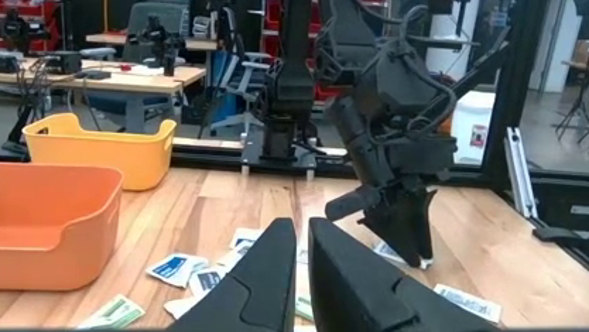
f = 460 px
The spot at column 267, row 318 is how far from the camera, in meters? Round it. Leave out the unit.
0.06

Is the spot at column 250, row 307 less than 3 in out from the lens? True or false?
true

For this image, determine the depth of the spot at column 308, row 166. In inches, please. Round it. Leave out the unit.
30

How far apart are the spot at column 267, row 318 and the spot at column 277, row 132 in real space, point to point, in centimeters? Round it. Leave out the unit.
70

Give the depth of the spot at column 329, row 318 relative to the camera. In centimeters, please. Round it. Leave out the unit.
9

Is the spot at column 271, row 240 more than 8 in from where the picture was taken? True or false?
false

